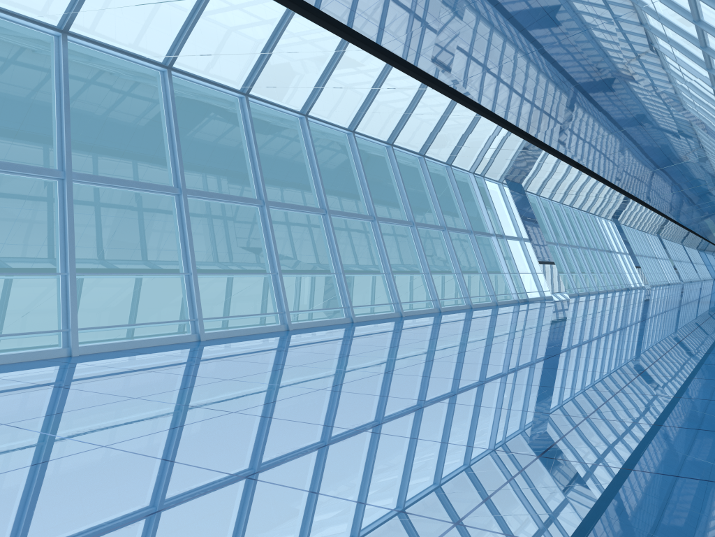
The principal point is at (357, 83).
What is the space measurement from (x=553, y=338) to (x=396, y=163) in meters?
8.80

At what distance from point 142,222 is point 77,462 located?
176 feet

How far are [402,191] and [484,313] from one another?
3.85 meters

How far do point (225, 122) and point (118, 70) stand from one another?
1348cm

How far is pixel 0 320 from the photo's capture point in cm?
5219

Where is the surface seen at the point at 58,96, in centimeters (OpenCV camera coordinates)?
(-436, 18, 861)

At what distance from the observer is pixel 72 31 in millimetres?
8880

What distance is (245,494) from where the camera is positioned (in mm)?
2394

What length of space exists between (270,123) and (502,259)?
3215cm

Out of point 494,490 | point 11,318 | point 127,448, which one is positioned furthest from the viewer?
point 11,318

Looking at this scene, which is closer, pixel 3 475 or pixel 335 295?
pixel 3 475

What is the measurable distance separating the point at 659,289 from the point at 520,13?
35.3 metres

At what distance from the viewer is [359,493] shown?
7.85ft

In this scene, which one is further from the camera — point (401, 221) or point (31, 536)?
point (401, 221)

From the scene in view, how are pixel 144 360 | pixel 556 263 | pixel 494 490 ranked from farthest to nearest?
pixel 556 263 → pixel 144 360 → pixel 494 490

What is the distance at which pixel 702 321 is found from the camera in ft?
35.1

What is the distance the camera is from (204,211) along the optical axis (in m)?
49.9

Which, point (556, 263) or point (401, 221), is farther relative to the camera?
point (556, 263)

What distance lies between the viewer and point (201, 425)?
3553 mm

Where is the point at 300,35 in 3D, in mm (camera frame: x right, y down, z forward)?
(-695, -594, 7223)

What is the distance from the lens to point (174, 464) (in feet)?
9.19

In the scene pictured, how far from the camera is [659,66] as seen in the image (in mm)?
9758

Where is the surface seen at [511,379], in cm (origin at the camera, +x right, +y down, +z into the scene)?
(130, 249, 500)
